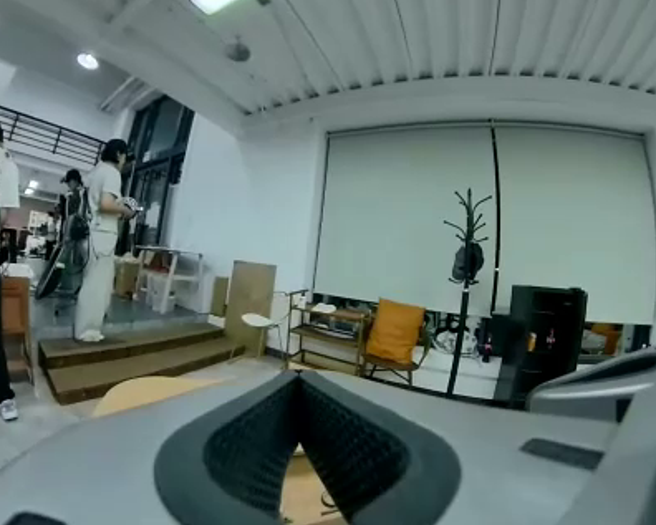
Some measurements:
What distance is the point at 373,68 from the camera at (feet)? 6.8 feet.
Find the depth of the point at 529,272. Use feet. 6.6 feet.
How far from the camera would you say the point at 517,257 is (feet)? 6.7 feet.
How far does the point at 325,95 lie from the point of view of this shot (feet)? 8.2 feet.
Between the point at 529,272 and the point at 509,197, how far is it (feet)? 2.3 feet.
